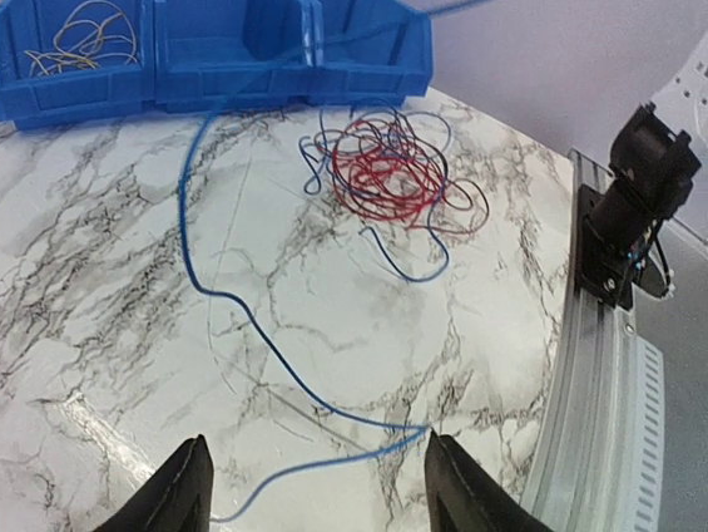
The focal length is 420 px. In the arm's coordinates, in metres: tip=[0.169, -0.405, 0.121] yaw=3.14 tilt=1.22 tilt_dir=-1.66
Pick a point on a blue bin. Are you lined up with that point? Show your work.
Blue bin: pixel (113, 89)
Going straight down, the gripper lands at: (269, 516)
Offset right in the image ≈ -0.164 m
Offset up in the image ≈ 0.295 m
Image right, in the arm's axes = (cos(yaw), sin(yaw)) = (cos(3.14), sin(3.14)) = (-1.000, 0.002)
Image up, in the arm's axes = (-sin(yaw), cos(yaw)) = (-0.002, -1.000)
Move = offset right * image right + offset up * image up = -0.164 * (-1.000, 0.002) + 0.295 * (-0.002, -1.000) = (0.163, -0.295) m
New position = tip + move = (0.169, -0.405) + (0.163, -0.295) = (0.332, -0.700) m
Length of the move = sqrt(0.163^2 + (-0.295)^2) = 0.337 m
Lined up (within 0.02 m)? 0.337 >= 0.02, so no
